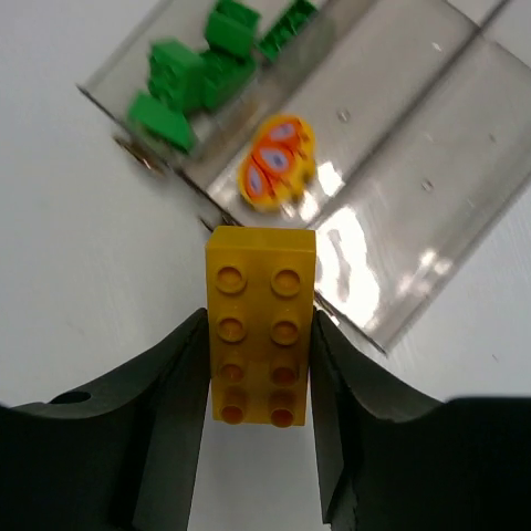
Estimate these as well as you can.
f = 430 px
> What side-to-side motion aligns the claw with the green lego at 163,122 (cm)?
7.1 centimeters left
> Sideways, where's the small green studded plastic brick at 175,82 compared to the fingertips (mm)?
60 millimeters left
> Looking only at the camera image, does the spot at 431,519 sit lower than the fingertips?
yes
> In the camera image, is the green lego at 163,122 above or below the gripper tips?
above
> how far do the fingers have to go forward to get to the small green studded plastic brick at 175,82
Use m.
0.177 meters
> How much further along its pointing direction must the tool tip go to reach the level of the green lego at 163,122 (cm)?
17.2 centimeters
